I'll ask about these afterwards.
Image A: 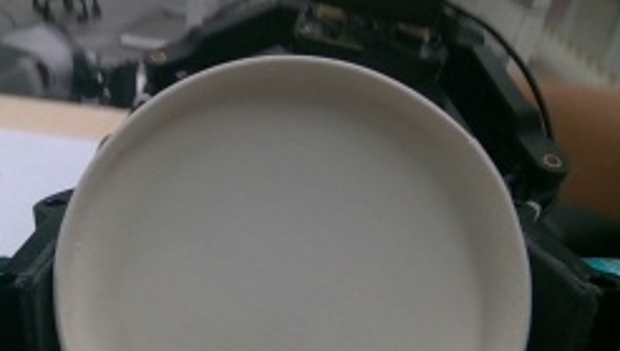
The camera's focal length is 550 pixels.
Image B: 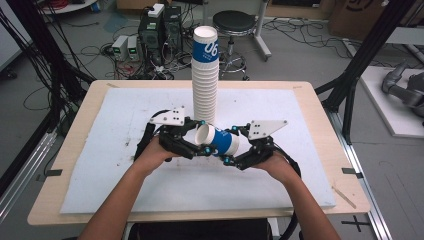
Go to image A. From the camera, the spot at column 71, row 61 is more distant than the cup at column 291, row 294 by 170.6 centimeters.
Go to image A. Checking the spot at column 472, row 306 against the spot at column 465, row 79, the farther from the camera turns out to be the spot at column 465, row 79.
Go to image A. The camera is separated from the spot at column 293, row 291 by 8.1 centimeters.
